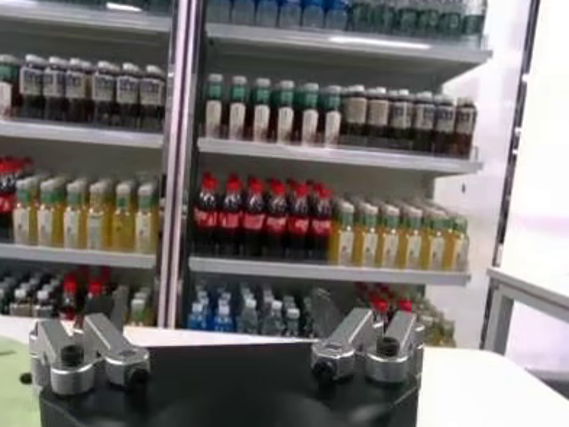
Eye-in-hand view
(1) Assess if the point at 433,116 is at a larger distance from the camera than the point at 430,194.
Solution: Nope
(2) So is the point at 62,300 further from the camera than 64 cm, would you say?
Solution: Yep
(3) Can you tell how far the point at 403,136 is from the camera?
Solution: 157 cm
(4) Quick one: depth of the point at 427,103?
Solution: 156 cm
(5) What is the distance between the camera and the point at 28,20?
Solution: 138 cm
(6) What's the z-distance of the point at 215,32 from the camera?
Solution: 143 cm
